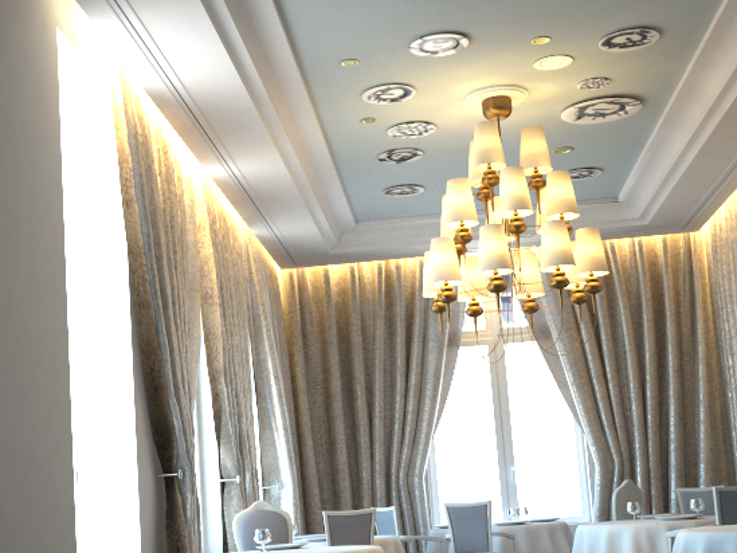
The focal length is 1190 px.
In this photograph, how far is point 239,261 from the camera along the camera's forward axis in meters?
11.8

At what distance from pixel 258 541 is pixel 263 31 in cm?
371

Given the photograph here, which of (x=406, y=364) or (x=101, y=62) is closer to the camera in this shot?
(x=101, y=62)

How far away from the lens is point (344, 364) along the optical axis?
14.5 metres

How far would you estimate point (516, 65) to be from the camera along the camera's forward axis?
911cm

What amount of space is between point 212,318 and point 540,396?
37.7 feet

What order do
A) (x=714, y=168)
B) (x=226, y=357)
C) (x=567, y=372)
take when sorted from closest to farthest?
(x=226, y=357)
(x=714, y=168)
(x=567, y=372)

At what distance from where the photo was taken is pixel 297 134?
1004 cm

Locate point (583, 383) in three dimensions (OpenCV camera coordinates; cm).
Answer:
(248, 124, 1398)

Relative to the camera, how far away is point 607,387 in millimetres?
14062

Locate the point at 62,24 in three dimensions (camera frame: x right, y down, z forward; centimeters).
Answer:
(-185, -152, 715)

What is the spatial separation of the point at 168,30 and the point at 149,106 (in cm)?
177

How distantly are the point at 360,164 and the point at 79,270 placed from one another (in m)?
3.84

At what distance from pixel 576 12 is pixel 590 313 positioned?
6.70 m

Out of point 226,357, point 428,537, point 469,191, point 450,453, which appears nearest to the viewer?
point 469,191

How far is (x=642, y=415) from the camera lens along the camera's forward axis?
13.9m

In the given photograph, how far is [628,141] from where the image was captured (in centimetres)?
1135

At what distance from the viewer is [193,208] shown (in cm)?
998

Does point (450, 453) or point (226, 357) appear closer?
point (226, 357)

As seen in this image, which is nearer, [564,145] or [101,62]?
[101,62]

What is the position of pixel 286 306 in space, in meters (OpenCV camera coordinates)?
(-1.02, 0.37, 14.71)

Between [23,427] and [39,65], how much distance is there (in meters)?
2.11

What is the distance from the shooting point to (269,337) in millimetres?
12782
